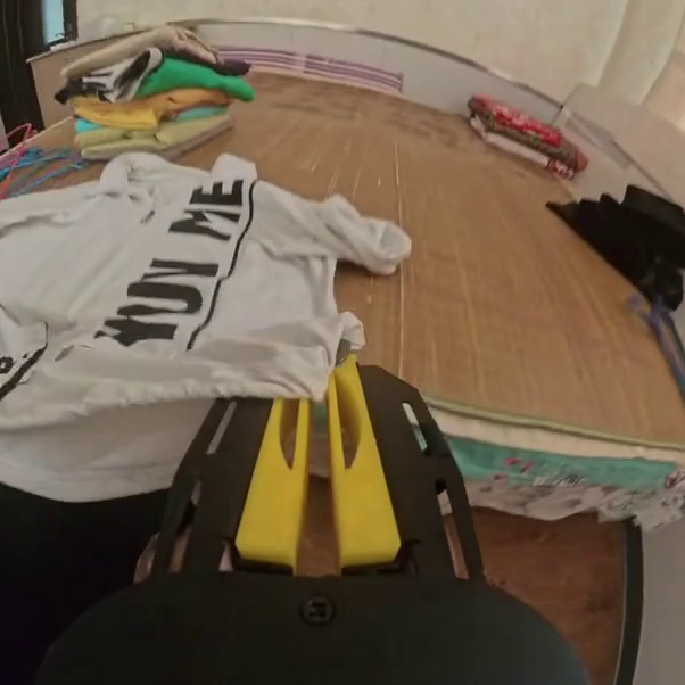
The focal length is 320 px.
please estimate depth for the point at column 106, row 291
Report lengths in millimetres. Number only.
298

Estimate, in the real 3D scene, the distance from the point at column 233, row 462 to the point at column 314, row 174. Report lengths in millimetres. Number only.
685

Give me the range from the camera to the point at column 184, row 319. Report lengths in millimetres. Number only.
300

Distance to the point at column 314, row 174 exceeds distance to the point at column 233, row 462 by how much? Report lengths in millimetres. Number only.
561

